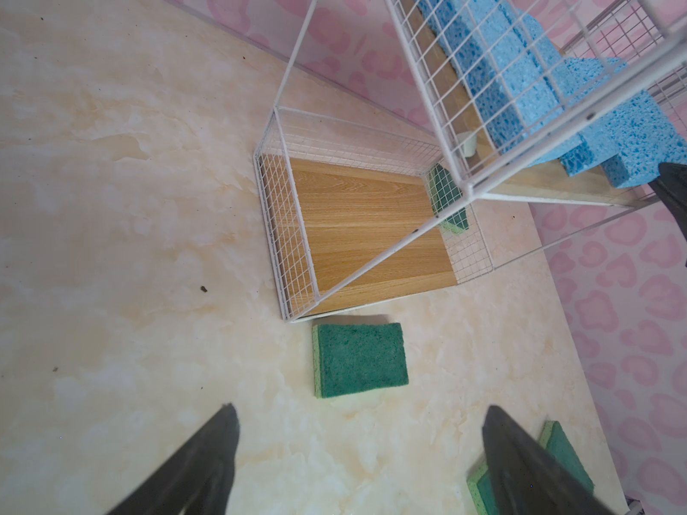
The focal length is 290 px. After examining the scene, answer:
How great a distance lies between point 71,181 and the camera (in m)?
0.262

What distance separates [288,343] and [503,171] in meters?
0.257

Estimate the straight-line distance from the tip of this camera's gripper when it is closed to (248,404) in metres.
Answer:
0.212

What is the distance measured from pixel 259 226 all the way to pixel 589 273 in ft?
2.483

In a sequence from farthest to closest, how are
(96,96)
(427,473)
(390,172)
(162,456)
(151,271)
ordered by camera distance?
(390,172), (427,473), (96,96), (151,271), (162,456)

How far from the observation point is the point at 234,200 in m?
0.330

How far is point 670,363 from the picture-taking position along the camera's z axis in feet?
1.729

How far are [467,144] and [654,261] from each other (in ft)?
2.405

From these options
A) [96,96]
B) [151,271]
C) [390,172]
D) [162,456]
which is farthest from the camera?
[390,172]

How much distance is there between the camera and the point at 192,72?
35.9 centimetres

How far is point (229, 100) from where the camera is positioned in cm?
37.3

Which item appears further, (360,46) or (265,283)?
(360,46)

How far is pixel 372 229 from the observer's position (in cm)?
40.3

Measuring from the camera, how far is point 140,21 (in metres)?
0.347

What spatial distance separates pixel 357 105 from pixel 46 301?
1.522 ft

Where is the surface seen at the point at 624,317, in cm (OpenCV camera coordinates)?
(61.5, 12.4, 59.2)

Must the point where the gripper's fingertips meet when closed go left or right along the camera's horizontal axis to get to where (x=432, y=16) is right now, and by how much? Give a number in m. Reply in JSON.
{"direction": "right", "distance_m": 0.042}

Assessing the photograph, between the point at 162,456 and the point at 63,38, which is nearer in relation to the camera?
the point at 162,456

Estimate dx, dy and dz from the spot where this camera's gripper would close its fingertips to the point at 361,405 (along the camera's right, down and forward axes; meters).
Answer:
(0.015, 0.106, 0.231)

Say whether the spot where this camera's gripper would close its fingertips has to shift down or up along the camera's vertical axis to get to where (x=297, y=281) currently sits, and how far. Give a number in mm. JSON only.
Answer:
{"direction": "up", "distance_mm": 26}

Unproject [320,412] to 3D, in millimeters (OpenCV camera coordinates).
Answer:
(-23, 150, 300)

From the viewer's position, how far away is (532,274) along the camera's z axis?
631 mm

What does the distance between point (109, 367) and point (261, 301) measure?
12.5 cm

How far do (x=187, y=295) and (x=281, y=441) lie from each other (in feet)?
0.506

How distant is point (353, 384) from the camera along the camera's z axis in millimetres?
307

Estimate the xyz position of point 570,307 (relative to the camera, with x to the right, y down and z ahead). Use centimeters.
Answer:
(56.1, 11.6, 67.4)

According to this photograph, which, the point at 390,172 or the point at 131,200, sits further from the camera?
the point at 390,172
